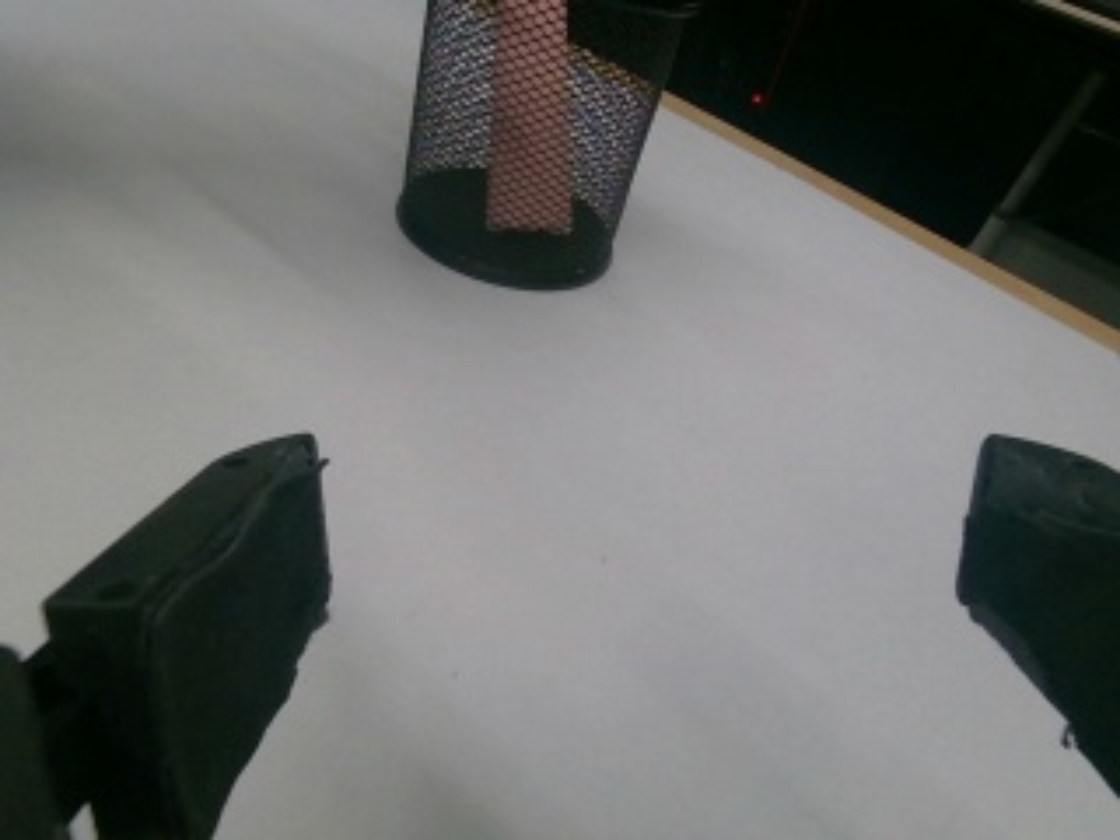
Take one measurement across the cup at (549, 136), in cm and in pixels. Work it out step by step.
True size ≈ 7.6 cm
Edge pixels: (414, 118), (643, 150)
Apparent size = √((643 - 414)² + (150 - 118)²) = 231 px
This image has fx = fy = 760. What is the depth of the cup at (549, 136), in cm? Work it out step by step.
Depth = focal length · true size / apparent size = 760 · 7.6 / 231 = 25.0 cm
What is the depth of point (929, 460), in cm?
25.5
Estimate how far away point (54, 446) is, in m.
0.164
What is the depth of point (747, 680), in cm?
16.8
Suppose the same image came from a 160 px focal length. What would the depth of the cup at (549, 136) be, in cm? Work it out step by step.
Depth = focal length · true size / apparent size = 160 · 7.6 / 231 = 5.3 cm
